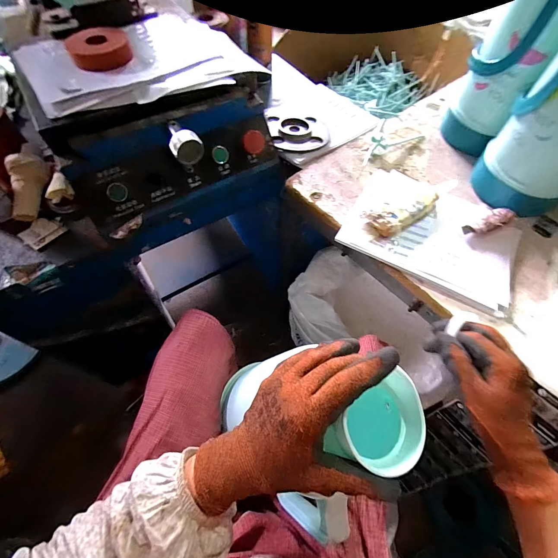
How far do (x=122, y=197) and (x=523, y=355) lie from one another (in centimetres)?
63.2

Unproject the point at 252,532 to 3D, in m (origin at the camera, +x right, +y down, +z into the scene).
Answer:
(-0.033, 0.306, 0.361)

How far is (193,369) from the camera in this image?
442 mm

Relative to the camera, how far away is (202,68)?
1.612 feet

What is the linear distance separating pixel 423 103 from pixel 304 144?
1.218 ft

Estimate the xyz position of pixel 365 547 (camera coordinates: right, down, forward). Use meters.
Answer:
(0.102, 0.318, 0.354)

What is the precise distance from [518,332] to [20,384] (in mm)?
1471

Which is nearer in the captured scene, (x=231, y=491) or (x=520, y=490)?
(x=231, y=491)

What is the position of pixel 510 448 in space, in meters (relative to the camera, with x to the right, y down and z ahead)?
(0.205, 0.150, 0.265)

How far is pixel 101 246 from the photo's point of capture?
0.510 m

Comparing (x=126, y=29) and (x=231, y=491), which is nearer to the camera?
(x=231, y=491)

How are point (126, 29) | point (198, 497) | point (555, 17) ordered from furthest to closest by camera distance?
point (126, 29), point (555, 17), point (198, 497)

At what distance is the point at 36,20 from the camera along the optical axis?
22.87 inches

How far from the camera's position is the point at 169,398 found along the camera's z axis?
16.34 inches

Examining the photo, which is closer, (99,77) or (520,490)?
(520,490)

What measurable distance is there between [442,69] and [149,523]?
4.633 ft

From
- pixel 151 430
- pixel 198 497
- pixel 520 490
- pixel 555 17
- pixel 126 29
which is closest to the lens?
pixel 198 497

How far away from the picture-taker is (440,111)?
733mm

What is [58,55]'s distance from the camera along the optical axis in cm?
49.9

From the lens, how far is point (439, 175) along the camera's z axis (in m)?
0.606

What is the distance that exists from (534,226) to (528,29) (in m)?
0.317

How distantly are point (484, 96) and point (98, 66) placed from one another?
68.5 centimetres

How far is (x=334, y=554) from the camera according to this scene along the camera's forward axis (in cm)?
34.9
